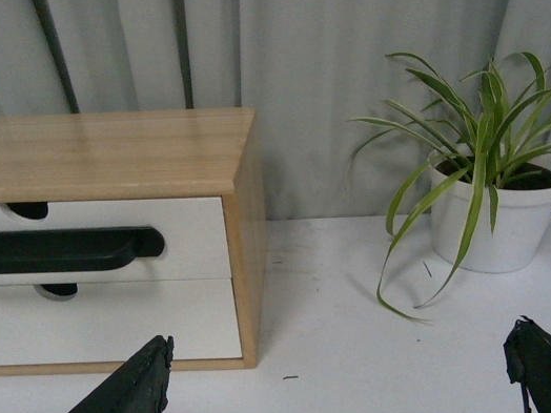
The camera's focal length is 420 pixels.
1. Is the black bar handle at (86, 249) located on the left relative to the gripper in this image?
Yes
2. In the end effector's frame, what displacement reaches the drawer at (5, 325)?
Left by 27.2 centimetres, down by 18.9 centimetres, forward by 21.9 centimetres
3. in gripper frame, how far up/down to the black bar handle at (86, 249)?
Down by 9.5 centimetres
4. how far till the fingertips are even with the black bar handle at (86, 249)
19.9 centimetres
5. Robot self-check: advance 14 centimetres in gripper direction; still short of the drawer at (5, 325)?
Yes
